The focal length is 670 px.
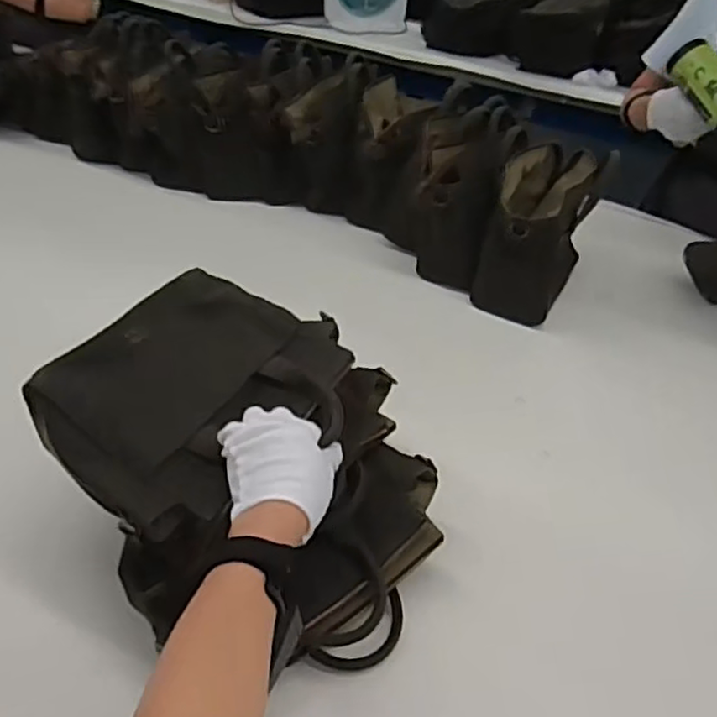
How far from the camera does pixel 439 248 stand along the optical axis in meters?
1.071

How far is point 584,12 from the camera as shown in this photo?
2.299m

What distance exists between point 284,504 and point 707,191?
3.861 feet

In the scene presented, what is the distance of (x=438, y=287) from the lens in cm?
110.5

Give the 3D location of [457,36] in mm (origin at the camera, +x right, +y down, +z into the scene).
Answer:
(382, -1237, 2573)

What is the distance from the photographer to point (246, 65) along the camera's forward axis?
1295mm

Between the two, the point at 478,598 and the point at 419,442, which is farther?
the point at 419,442

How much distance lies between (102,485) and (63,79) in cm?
104.8

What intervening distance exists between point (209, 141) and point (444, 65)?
1682 mm

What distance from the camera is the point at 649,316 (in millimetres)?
1082

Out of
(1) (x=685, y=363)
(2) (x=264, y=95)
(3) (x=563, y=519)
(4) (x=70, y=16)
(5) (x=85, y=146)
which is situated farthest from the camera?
(4) (x=70, y=16)

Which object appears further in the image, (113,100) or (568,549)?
(113,100)

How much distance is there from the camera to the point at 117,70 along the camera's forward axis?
1.321m

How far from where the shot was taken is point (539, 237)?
0.963 metres

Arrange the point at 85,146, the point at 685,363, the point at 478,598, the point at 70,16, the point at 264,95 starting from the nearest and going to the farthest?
the point at 478,598
the point at 685,363
the point at 264,95
the point at 85,146
the point at 70,16

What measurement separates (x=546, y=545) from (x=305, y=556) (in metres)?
0.316

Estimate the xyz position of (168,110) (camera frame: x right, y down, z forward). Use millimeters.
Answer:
(-355, -463, 1251)

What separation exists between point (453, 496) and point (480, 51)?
7.377ft

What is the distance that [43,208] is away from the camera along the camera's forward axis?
1.029 meters

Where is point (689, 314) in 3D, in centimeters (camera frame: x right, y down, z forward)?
(54.1, -7.2, 109.4)

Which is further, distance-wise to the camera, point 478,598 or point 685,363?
point 685,363

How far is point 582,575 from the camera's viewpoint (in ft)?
2.564

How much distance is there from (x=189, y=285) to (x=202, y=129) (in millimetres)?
647
